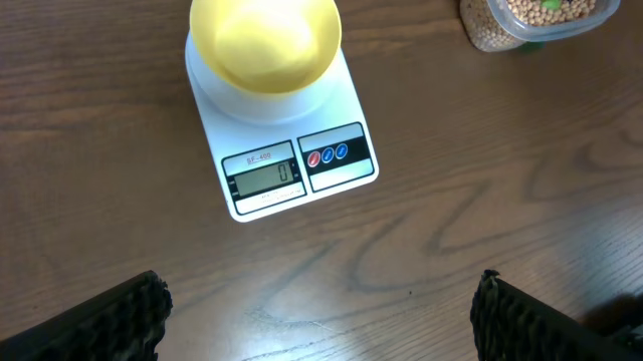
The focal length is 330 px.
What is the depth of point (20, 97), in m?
0.291
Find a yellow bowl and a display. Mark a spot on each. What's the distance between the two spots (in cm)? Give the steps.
Yellow bowl: pixel (266, 40), depth: about 29.9 cm
Display: pixel (273, 175), depth: about 30.9 cm
Gap across the image: about 12.4 cm
Depth gap = 30.9 - 29.9 = 1.0 cm
Total distance = sqrt(gap across the image^2 + depth gap^2) = sqrt(12.4^2 + 1.0^2) = 12.4 cm
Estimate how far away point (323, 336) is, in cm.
31.6
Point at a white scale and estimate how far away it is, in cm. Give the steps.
Pixel: (291, 160)
Edge pixels: (206, 132), (354, 87)
Size in the image = sqrt((354 - 206)^2 + (132 - 87)^2) = 155 px
Physical size: about 15.1 cm
Depth = focal length * physical size / size in the image = 330 * 15.1 / 155 = 32.1 cm
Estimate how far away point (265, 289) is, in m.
0.312
